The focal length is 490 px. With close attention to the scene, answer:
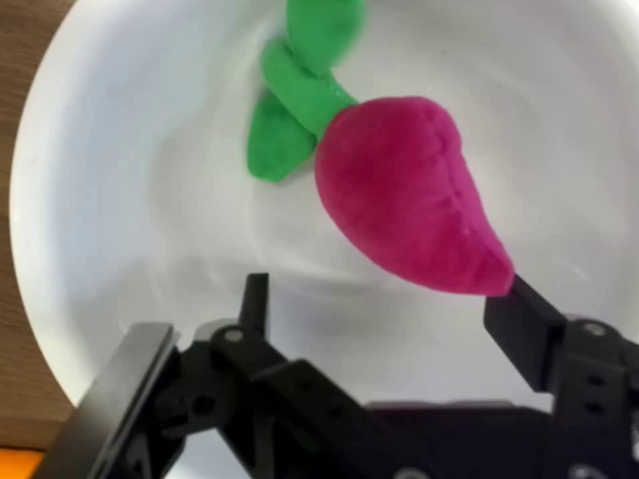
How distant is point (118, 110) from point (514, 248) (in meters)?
0.169

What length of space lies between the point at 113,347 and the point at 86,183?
6.4 cm

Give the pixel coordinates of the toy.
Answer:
[401, 193]

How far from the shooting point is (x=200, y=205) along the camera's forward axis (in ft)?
0.691

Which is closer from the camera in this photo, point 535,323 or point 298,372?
point 298,372

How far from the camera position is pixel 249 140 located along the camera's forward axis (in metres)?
0.196

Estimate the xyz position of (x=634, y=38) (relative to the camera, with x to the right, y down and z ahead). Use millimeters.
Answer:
(101, -65, 161)

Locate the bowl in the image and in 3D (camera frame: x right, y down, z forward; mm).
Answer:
(92, 199), at (-84, -15, 179)

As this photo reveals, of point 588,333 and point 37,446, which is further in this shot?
point 37,446

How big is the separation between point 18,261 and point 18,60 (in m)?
0.093

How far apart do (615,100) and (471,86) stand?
4.9 cm

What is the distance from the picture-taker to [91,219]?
180 millimetres

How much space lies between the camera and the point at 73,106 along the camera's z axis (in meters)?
0.155

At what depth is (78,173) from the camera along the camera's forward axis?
0.555 feet

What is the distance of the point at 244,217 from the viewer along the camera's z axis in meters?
0.212

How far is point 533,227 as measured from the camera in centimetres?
20.9

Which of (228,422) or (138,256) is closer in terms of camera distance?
(228,422)

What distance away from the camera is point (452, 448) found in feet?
0.281

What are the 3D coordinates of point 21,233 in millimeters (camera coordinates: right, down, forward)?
(-101, -2, 161)
